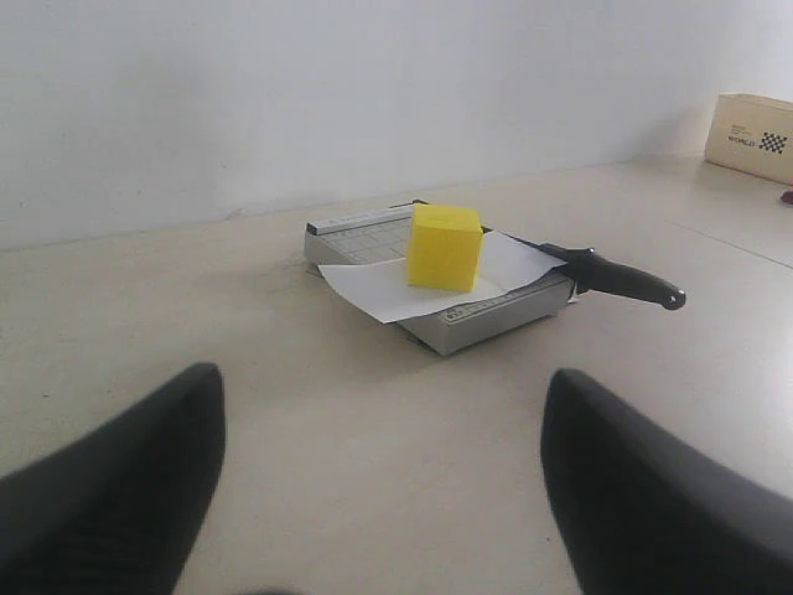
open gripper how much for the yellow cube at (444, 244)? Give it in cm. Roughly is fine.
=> 6 cm.
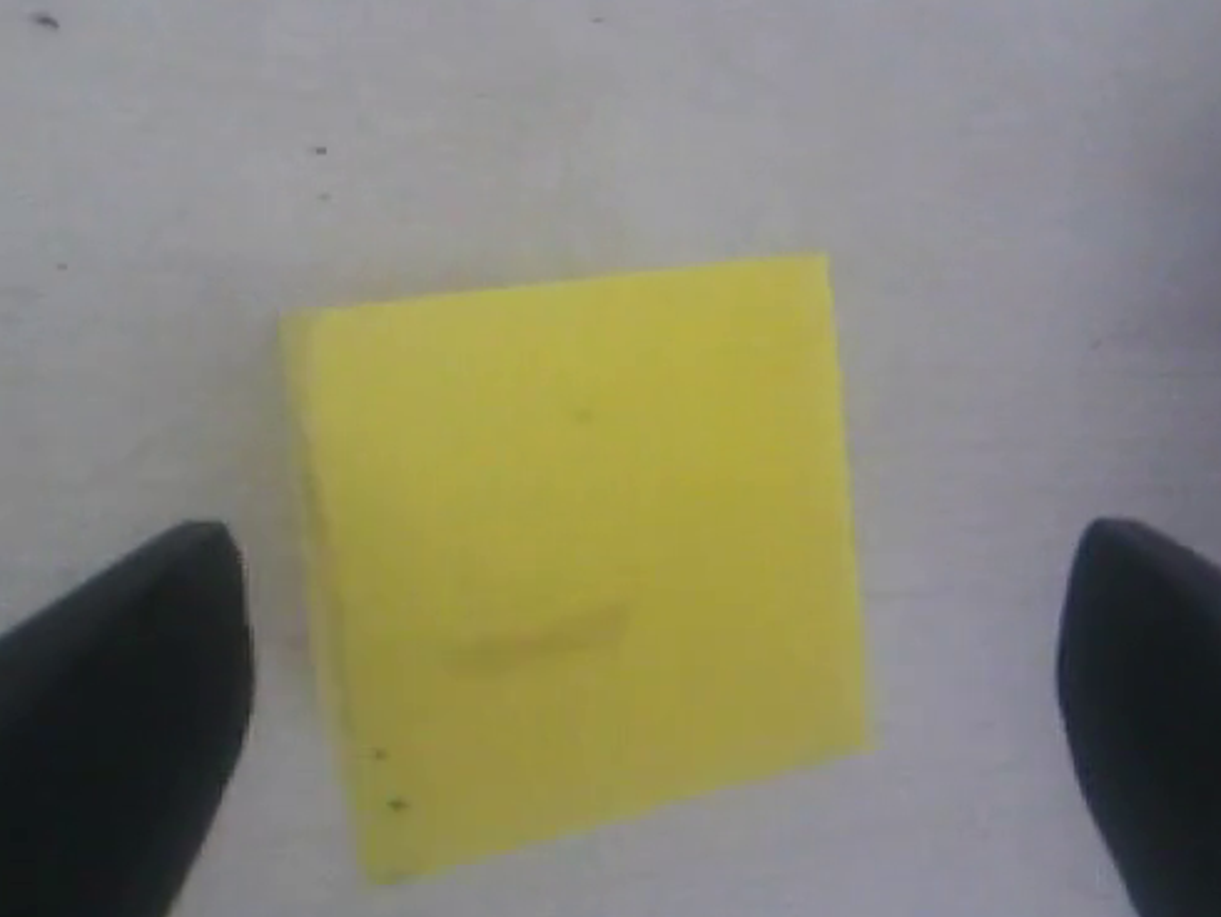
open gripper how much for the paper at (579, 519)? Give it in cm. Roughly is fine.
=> 6 cm.
